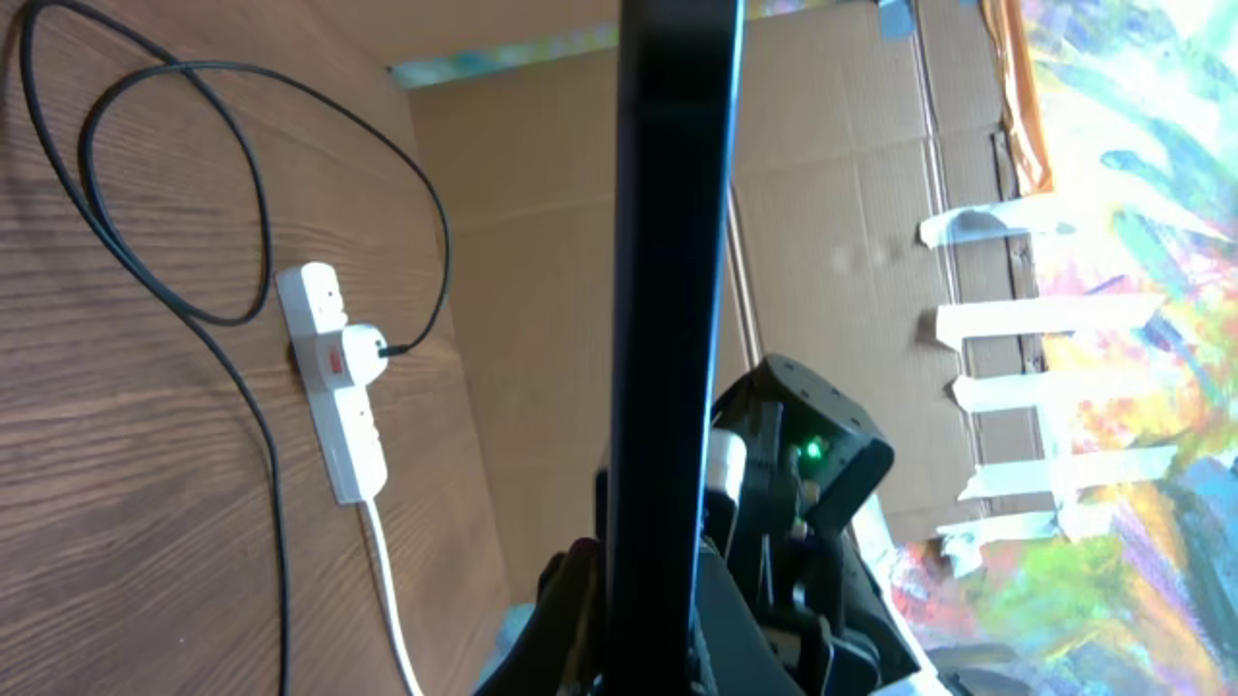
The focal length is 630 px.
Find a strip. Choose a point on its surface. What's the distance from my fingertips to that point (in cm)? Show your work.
Where the fingertips would meet: at (614, 571), depth ≈ 9.5 cm
Strip: at (1047, 316), depth ≈ 91.2 cm
Forward = object depth - fingertip depth = 91.2 - 9.5 = 81.7 cm
Right of the fingertips ≈ 62.5 cm
Down from the fingertips ≈ -8.2 cm
Distance = √(forward² + right² + down²) = √(81.7² + 62.5² + (-8.2)²) = 103.2 cm
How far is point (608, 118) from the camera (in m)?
0.920
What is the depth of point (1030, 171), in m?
0.893
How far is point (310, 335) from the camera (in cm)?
51.1
